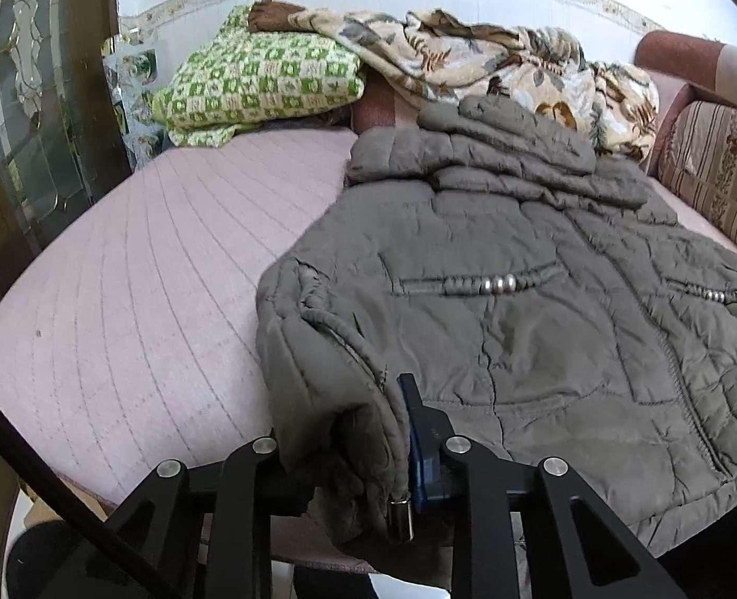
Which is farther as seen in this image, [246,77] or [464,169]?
[246,77]

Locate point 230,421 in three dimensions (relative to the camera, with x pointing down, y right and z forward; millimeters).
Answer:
(69, -78, 162)

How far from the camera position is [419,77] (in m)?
0.566

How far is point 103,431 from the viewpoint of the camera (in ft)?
0.478

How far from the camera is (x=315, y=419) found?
8.7 cm

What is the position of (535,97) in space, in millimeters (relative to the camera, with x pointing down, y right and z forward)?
(-470, 392, 574)

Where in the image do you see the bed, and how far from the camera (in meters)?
(127, 274), 0.269 meters

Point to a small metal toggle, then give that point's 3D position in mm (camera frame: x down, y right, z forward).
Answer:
(399, 518), at (59, 9, 72)

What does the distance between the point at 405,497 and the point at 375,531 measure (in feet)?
0.045

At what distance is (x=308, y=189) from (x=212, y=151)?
1.222 ft

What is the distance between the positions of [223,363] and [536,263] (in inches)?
9.04

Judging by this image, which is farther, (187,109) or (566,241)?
(187,109)

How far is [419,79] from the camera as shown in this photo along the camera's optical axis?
22.41 inches

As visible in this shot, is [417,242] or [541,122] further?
[541,122]

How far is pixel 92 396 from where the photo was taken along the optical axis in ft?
0.535

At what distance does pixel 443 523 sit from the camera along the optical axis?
0.248 ft

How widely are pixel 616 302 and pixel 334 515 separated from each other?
22.4 centimetres

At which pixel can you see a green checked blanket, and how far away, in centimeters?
(264, 80), 54.6 centimeters

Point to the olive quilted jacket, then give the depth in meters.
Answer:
(495, 285), 0.204 meters

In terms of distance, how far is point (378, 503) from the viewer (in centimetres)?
7.7

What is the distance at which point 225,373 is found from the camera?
0.184m

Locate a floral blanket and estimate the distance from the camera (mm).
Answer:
[521, 59], 567 mm
